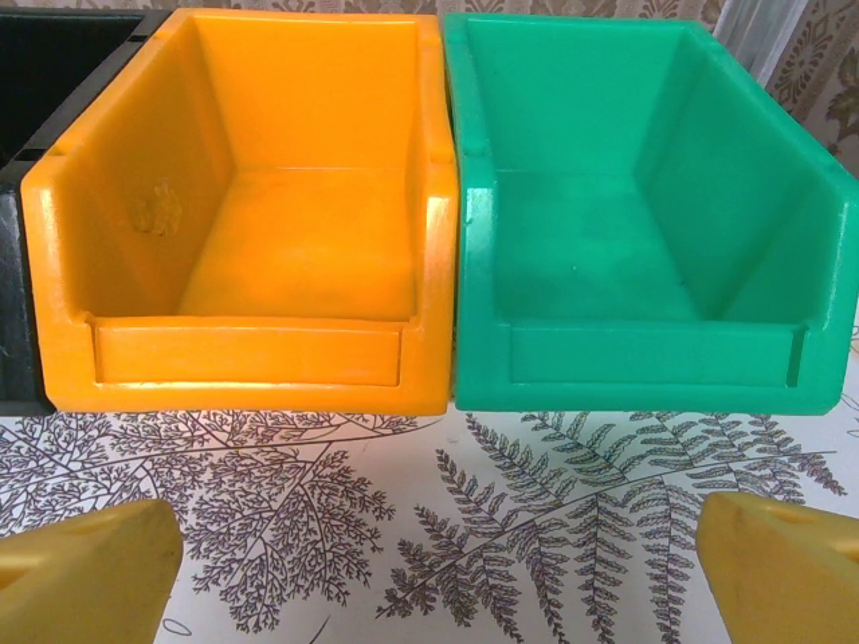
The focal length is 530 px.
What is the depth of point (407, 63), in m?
0.24
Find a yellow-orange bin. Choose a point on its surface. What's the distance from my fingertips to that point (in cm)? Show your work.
Where the fingertips would meet: at (440, 521), depth: about 9.3 cm
Yellow-orange bin: at (239, 220), depth: about 25.7 cm
Ahead = object depth - fingertip depth = 25.7 - 9.3 = 16.4 cm
Right of the fingertips: about -9.6 cm
Down from the fingertips: about -8.5 cm
Distance = sqrt(ahead^2 + right^2 + down^2) = sqrt(16.4^2 + (-9.6)^2 + (-8.5)^2) = 20.8 cm
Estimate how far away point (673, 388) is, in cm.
16.2
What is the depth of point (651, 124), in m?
0.27
